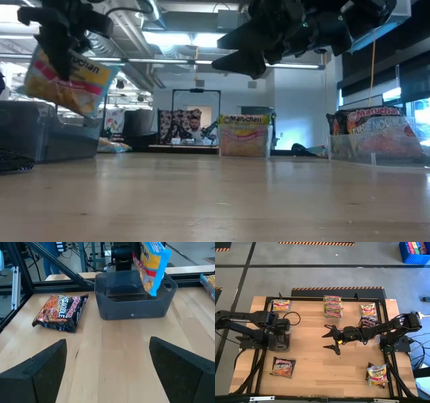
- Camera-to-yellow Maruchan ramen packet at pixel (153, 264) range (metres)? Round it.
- 0.27 m
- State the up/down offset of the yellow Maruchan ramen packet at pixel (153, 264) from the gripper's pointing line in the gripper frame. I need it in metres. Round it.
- Up by 0.06 m
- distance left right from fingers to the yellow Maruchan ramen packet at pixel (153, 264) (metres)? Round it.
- Right by 0.10 m
